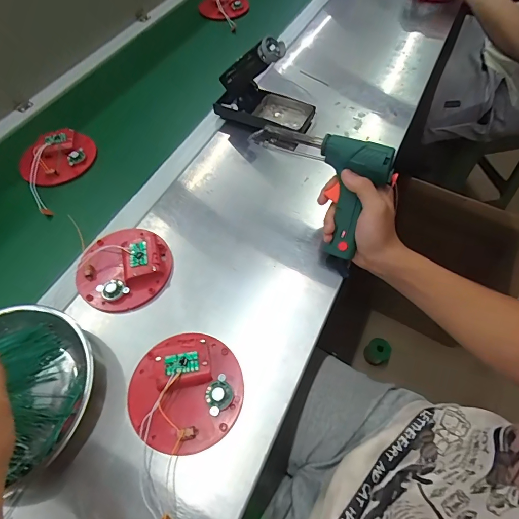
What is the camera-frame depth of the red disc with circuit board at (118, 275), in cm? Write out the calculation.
Edges: (76, 271), (172, 270)
True size across the view ≈ 12.7 cm
Size in the image = sqrt((172 - 76)^2 + (271 - 270)^2) = 96 px
Focal length ≈ 340 px
Distance from the camera = focal length * true size / size in the image = 340 * 12.7 / 96 = 45.0 cm
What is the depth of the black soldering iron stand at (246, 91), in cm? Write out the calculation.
Edges: (213, 106), (315, 107)
True size across the view ≈ 17.0 cm
Size in the image = sqrt((315 - 213)^2 + (107 - 106)^2) = 102 px
Distance from the camera = focal length * true size / size in the image = 340 * 17.0 / 102 = 56.7 cm
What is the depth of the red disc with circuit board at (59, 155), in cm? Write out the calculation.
Edges: (20, 173), (94, 142)
True size across the view ≈ 13.7 cm
Size in the image = sqrt((94 - 20)^2 + (173 - 142)^2) = 80 px
Distance from the camera = focal length * true size / size in the image = 340 * 13.7 / 80 = 58.2 cm
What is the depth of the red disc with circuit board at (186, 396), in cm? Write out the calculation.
Edges: (187, 332), (187, 455)
True size across the view ≈ 13.2 cm
Size in the image = 455 - 332 = 123 px
Distance from the camera = focal length * true size / size in the image = 340 * 13.2 / 123 = 36.5 cm
